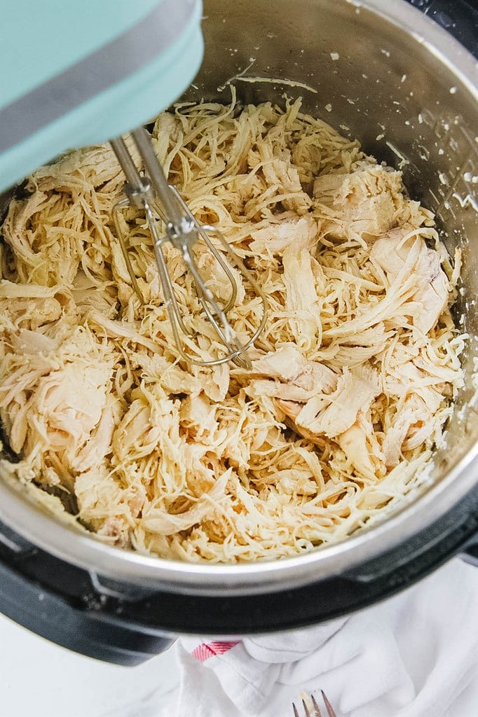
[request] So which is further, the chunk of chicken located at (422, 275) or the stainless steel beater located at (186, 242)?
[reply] The chunk of chicken.
